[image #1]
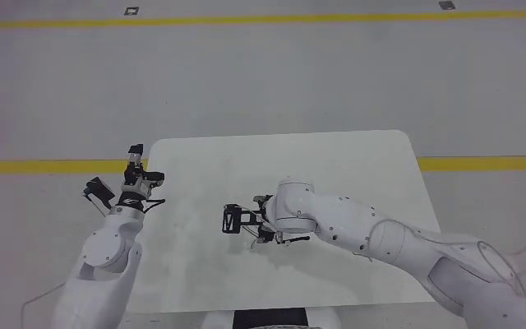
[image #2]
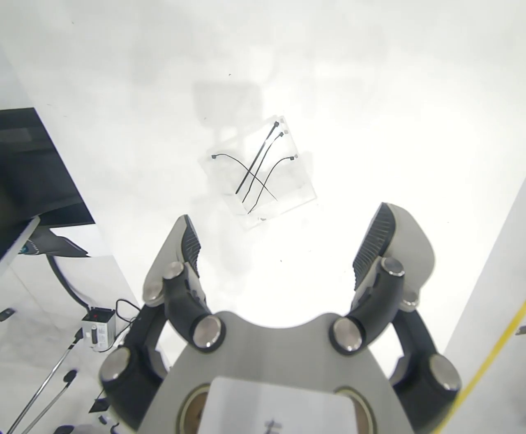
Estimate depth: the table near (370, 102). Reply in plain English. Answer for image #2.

Relative to the camera, the table near (370, 102) sits at a depth of 0.206 m.

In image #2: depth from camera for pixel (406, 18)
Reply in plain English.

Pixel (406, 18) appears at a camera distance of 0.180 m.

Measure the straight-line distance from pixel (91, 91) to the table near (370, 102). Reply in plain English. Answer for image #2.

Taking depth into account, pixel (91, 91) and the table near (370, 102) are 0.288 m apart.

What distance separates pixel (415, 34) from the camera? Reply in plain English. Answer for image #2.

The range from the camera to pixel (415, 34) is 0.186 m.

